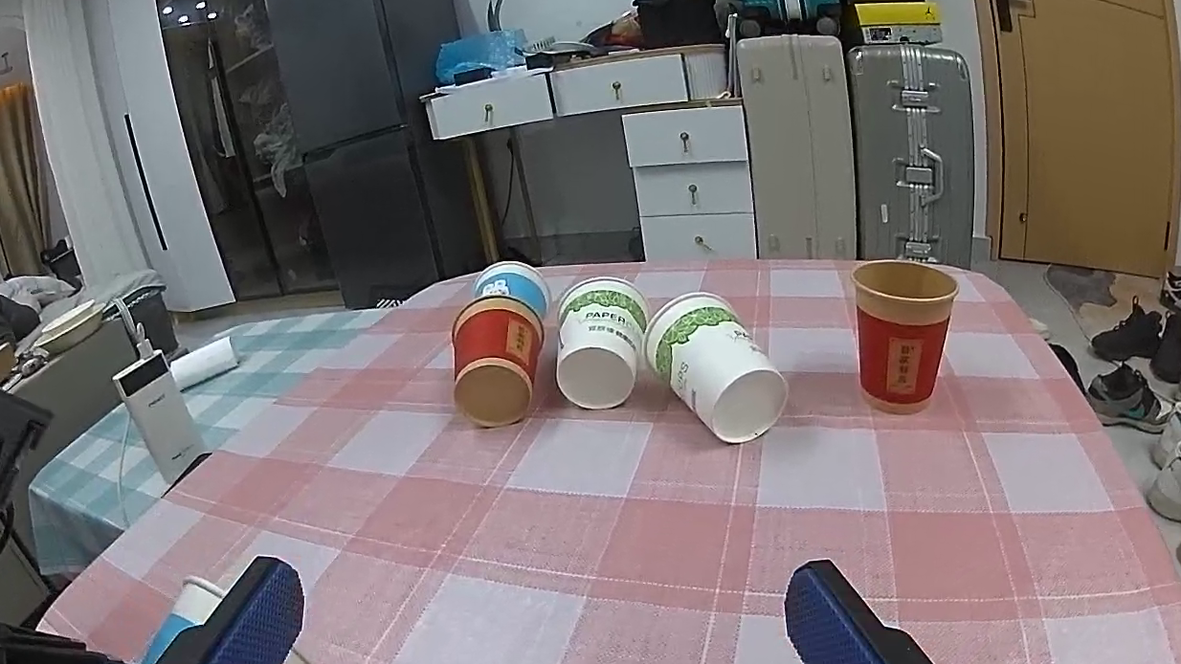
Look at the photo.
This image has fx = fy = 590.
Would shoving the fridge located at 360,8 leftward bring it closer to the middle of the picture?
[A] yes
[B] no

[B]

In standard image coordinates, is the x value of the fridge located at 360,8 less than half the image width?
[A] yes
[B] no

[A]

